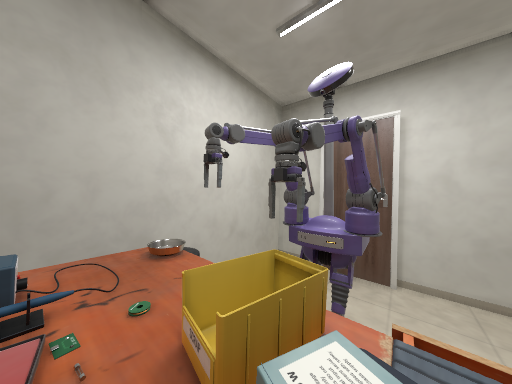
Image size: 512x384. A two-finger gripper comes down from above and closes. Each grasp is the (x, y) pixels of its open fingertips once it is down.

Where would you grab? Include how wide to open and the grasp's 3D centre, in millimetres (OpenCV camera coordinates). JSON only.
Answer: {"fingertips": [[121, 314], [156, 305]], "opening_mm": 65, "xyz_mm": [-258, 261, 400]}

